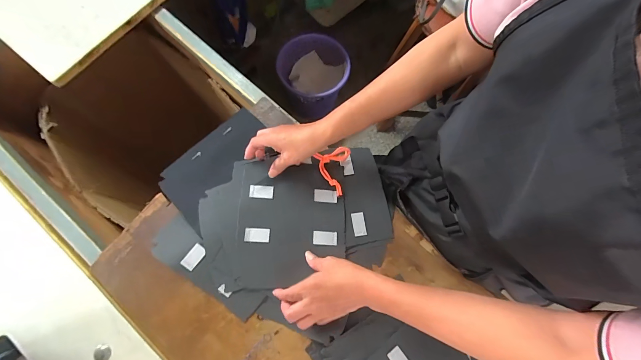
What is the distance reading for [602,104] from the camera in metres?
0.143

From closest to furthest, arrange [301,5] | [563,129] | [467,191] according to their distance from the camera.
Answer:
[563,129] < [467,191] < [301,5]

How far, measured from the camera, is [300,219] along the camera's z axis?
1.481 feet

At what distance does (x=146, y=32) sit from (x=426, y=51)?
773mm

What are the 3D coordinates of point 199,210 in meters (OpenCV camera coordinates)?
(-0.192, 0.049, 0.454)

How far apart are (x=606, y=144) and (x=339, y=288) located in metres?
0.295

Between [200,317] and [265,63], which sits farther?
[265,63]

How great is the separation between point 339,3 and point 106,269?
131.4 cm

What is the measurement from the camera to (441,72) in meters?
0.355

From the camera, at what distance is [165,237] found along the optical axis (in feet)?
1.459

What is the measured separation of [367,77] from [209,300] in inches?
52.97

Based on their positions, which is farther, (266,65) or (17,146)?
(266,65)

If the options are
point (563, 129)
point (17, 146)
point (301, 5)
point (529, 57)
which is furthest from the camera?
point (301, 5)

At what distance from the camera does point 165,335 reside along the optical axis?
1.381 feet

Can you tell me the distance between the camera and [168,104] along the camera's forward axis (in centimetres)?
92.3

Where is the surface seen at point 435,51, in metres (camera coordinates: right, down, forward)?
(0.138, -0.156, 0.345)

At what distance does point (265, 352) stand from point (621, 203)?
17.03 inches

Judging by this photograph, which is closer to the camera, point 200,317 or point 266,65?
point 200,317

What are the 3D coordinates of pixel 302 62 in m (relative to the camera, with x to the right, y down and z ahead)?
(-0.081, -0.511, 1.244)

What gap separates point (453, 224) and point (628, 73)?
255 millimetres

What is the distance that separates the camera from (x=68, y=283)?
442mm

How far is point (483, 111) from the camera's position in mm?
234

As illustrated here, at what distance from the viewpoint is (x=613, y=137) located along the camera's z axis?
0.138m
